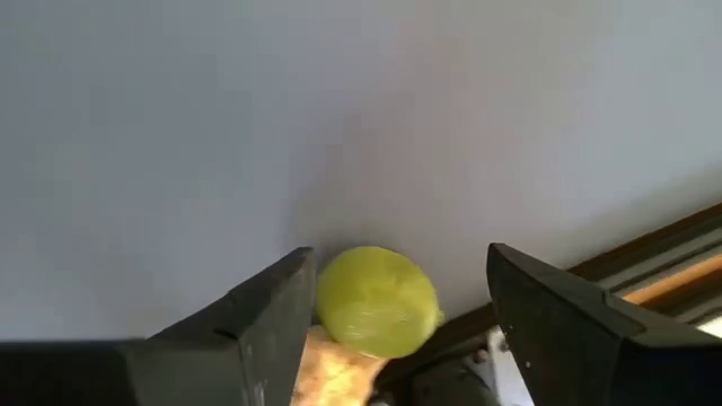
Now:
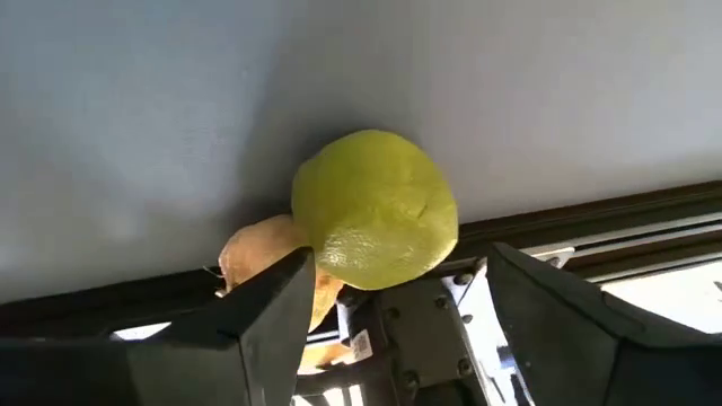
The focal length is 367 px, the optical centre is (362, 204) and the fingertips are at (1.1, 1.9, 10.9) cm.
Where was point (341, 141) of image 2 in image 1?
[342, 254]
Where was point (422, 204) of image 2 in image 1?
[394, 277]
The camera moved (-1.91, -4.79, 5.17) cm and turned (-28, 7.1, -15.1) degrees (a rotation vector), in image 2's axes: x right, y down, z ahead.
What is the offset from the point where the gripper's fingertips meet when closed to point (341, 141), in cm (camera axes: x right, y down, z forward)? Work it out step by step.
Match in image 1: (342, 254)
Lens distortion: small
Corrected for the turn = (342, 254) rotated by (28, -7.1, 15.1) degrees = (305, 56)
Shift in y = 56 − 141 = -85 px
Pixels from centre = 56 − 204 = -148 px
Depth = (focal length × move down − pixels from centre × move ahead) / shift = (367 × (-4.79) − (-148) × 5.17) / (-85) = (-1757.93 − (-765.16)) / (-85) = -992.77 / (-85) = 11.7 cm
Right of the camera = (x − centre x) × depth / focal length = (341 − 362) × 11.7 / 367 = -0.7 cm
Down from the camera = (y − centre y) × depth / focal length = (141 − 204) × 11.7 / 367 = -2.0 cm
Offset = (right, down, depth) − fingertips = (-0.7, -2.0, 11.7) − (1.1, 1.9, 10.9) = (-1.8, -3.9, 0.8) cm
Between the fingers? no
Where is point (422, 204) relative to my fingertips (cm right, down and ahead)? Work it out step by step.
Match in image 1: (394, 277)
Lens distortion: small
Corrected for the turn = (394, 277) rotated by (28, -7.1, 15.1) degrees = (352, 95)
Shift in y = 95 − 204 = -109 px
Pixels from centre = 95 − 204 = -109 px
Depth = (focal length × move down − pixels from centre × move ahead) / shift = (367 × (-4.79) − (-109) × 5.17) / (-109) = (-1757.93 − (-563.53)) / (-109) = -1194.4 / (-109) = 11.0 cm
Right of the camera = (x − centre x) × depth / focal length = (422 − 362) × 11.0 / 367 = 1.8 cm
Down from the camera = (y − centre y) × depth / focal length = (204 − 204) × 11.0 / 367 = 0.0 cm
Offset = (right, down, depth) − fingertips = (1.8, 0.0, 11.0) − (1.1, 1.9, 10.9) = (0.7, -1.9, 0.1) cm
Between the fingers? maybe
